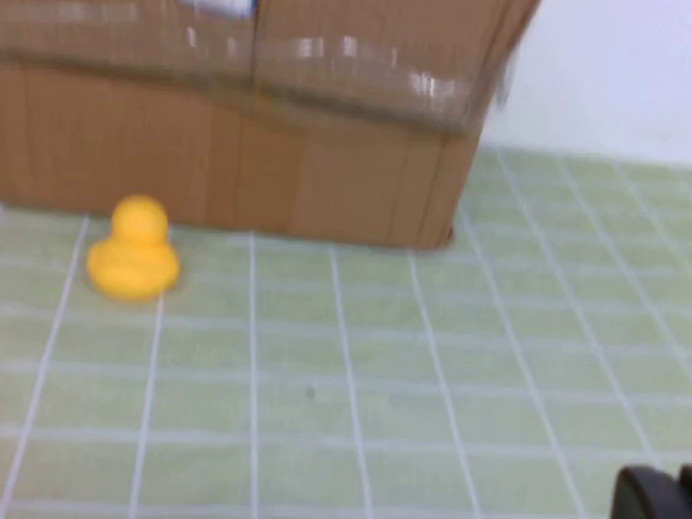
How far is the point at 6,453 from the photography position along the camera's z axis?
344mm

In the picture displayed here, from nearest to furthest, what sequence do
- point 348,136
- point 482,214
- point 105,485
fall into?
point 105,485 → point 348,136 → point 482,214

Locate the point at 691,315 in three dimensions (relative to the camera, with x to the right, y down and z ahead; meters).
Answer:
(0.214, 0.035, 0.521)

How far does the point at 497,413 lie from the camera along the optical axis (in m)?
0.41

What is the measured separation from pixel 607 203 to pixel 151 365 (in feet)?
1.25

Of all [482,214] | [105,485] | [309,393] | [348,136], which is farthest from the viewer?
[482,214]

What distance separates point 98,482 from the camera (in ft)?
1.11

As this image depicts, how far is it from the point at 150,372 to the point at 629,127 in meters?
0.47

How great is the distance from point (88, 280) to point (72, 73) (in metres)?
0.11

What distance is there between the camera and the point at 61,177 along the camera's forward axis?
481 millimetres

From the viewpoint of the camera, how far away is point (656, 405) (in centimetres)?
44.2

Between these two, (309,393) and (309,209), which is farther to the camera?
(309,209)

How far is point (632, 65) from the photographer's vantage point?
0.66 metres

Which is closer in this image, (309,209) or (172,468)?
(172,468)

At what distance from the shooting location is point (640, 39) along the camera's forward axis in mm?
646

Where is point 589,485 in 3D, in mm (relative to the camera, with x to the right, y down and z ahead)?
(114, 105, 386)

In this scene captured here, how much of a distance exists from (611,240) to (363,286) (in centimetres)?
20.2

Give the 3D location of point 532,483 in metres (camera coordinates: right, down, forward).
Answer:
(0.086, 0.104, 0.380)

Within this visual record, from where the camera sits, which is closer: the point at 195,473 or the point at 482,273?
the point at 195,473

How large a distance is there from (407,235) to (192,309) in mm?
147

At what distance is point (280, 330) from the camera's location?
0.44m

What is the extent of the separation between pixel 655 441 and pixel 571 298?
0.12 metres

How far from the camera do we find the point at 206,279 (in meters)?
0.47
